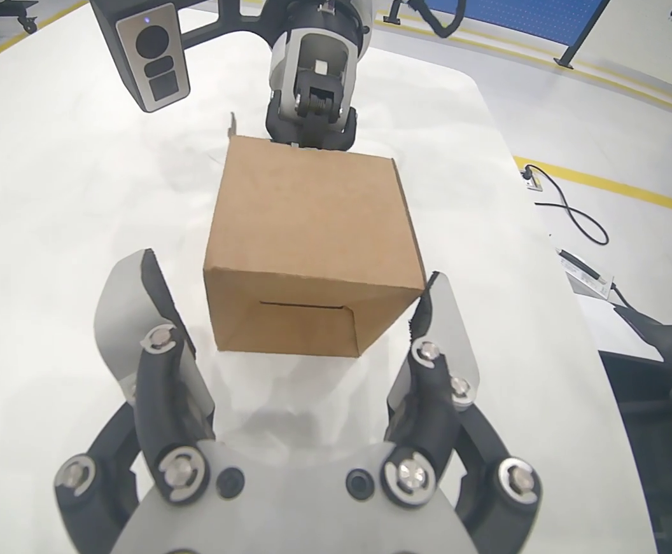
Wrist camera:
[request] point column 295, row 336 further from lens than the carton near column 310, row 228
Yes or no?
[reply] yes
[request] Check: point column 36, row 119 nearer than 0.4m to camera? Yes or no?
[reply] yes
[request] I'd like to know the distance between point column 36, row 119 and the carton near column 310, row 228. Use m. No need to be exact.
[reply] 0.30m
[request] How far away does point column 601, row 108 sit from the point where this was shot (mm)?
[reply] 2193mm
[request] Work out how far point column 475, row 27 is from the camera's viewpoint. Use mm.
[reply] 2505mm
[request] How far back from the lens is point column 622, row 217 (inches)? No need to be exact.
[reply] 57in
